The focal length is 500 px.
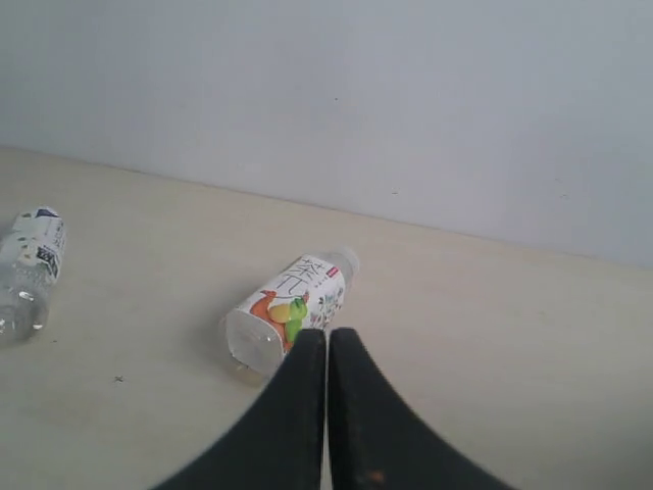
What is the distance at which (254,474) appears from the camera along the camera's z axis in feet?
0.206

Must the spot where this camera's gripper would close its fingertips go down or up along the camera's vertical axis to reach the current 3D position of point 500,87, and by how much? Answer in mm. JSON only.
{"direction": "up", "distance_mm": 191}

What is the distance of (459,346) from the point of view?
19.83 inches

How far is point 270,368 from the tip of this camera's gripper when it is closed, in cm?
34.5

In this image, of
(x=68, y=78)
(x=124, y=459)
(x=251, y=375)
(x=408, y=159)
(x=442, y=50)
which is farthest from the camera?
(x=68, y=78)

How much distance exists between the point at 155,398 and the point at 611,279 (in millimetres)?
534

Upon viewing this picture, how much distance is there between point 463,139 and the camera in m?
0.624

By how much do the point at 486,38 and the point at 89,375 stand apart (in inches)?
20.64

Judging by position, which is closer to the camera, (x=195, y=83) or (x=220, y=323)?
(x=220, y=323)

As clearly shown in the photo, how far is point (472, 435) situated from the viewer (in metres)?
0.415

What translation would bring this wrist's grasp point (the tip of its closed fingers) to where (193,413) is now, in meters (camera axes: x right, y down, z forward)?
(-0.110, 0.122, 0.298)

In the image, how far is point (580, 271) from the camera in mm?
630

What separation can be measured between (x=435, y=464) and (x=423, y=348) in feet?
1.475

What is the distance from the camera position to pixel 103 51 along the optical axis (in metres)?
0.712

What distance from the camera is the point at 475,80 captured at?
58.4 centimetres

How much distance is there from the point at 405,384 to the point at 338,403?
1.273 feet

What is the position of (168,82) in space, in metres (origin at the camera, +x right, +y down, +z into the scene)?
(-0.217, -0.199, 0.706)

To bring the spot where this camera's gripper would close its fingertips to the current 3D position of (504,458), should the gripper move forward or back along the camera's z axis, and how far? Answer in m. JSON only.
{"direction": "forward", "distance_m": 0.277}

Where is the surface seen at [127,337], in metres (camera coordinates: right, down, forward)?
(-0.191, 0.109, 0.491)

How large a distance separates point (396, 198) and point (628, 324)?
0.307 m

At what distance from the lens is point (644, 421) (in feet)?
1.428

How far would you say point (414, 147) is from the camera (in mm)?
649

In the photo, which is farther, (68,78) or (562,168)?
(68,78)

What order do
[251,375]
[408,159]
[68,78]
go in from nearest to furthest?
[251,375], [408,159], [68,78]

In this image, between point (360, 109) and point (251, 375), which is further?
point (360, 109)

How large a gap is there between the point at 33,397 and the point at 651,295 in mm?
651

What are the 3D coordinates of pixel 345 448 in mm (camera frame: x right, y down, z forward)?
(3, 35, 79)
